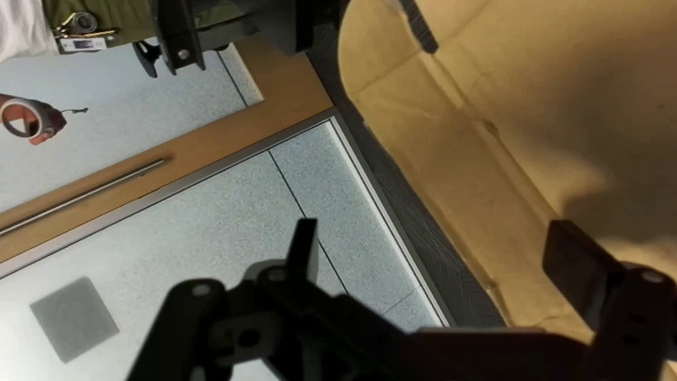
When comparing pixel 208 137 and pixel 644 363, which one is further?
pixel 208 137

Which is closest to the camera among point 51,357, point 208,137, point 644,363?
point 644,363

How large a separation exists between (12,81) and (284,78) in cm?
116.0

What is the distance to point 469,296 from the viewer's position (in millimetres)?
2063

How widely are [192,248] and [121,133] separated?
1.987ft

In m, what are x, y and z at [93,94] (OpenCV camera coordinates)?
(-1.089, -0.427, 1.912)

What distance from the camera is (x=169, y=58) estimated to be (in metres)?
0.329

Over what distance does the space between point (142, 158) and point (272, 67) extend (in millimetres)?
770

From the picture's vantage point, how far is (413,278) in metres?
2.361

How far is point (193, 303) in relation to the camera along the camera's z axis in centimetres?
10.3

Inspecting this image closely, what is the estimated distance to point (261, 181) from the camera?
2.142m

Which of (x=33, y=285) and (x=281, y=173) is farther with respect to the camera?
(x=281, y=173)

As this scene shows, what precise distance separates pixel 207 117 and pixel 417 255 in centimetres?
130.7

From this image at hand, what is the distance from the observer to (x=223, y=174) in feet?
6.818

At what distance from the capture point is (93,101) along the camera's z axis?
1.908 metres

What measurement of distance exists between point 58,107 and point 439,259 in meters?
1.872

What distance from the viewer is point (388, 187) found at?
86.96 inches

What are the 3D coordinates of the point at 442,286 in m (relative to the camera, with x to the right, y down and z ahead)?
(0.554, 0.509, 2.240)

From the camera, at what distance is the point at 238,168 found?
2.109m

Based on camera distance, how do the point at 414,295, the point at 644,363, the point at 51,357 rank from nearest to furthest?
the point at 644,363 → the point at 51,357 → the point at 414,295

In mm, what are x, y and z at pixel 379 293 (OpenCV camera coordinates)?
(219, 554, 2271)

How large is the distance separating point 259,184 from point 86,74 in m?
0.902

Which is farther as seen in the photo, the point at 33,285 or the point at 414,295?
the point at 414,295
